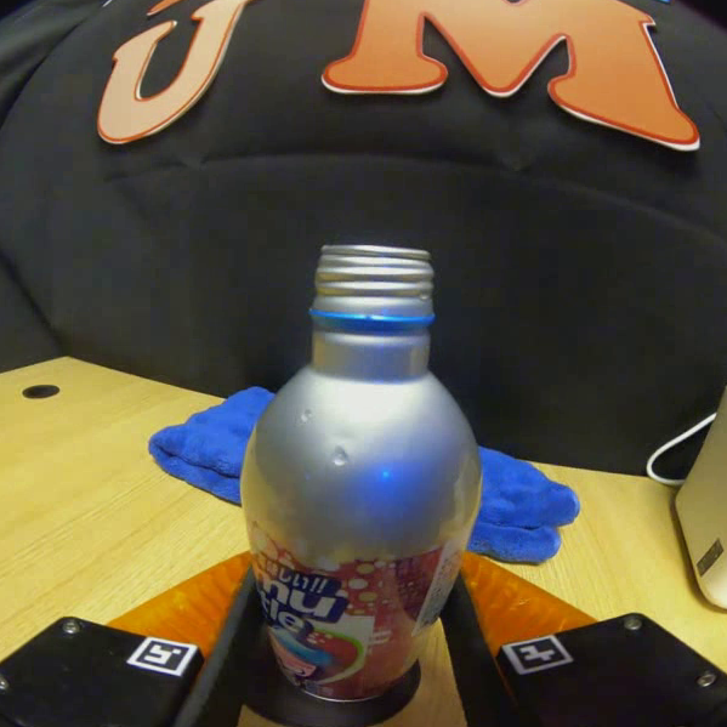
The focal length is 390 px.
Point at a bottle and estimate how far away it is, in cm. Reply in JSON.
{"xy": [363, 452], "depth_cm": 7.6}
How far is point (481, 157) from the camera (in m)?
0.263
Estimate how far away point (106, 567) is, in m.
0.175
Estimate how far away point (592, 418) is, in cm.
33.2
